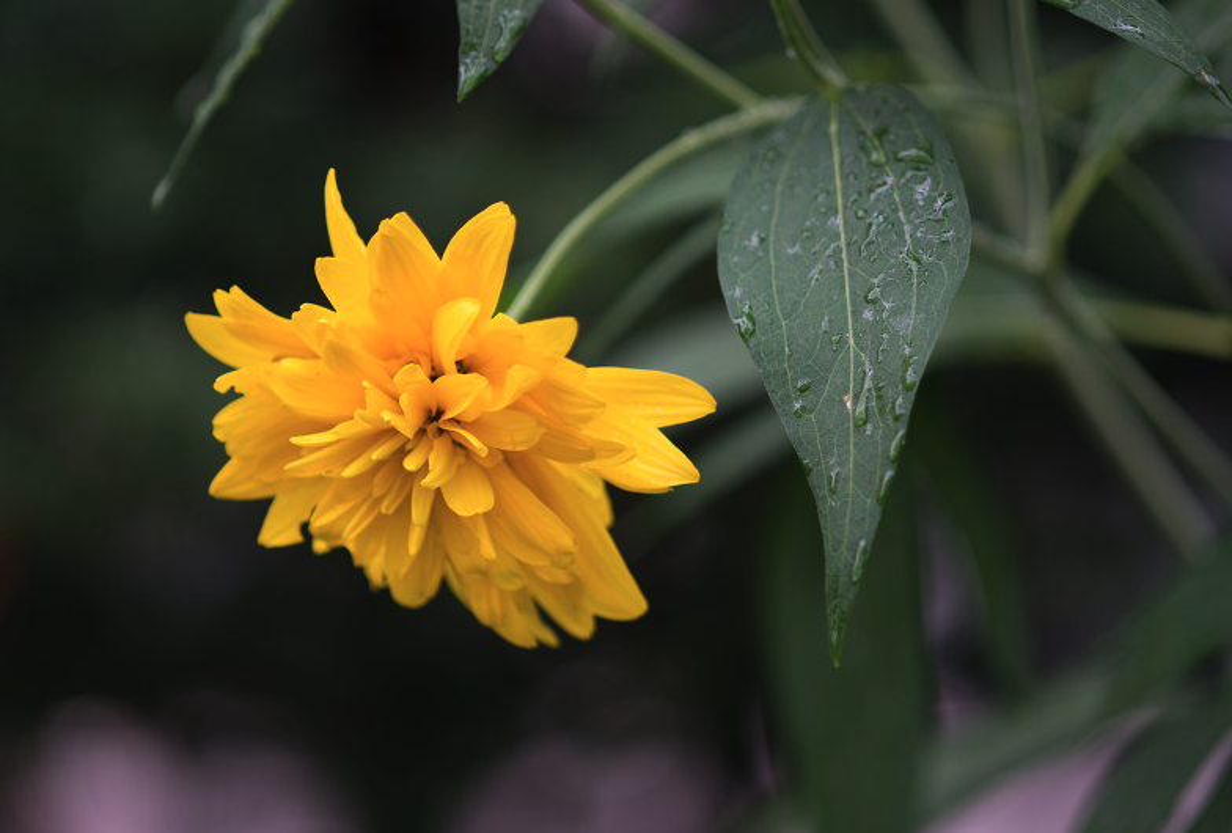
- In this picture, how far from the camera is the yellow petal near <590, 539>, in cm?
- 22.6 cm
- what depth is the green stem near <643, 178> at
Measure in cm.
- 22.6 cm
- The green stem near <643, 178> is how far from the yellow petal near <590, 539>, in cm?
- 5.1 cm
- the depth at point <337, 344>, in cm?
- 20.6 cm
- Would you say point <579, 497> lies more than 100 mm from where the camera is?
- Yep
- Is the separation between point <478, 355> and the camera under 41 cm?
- Yep
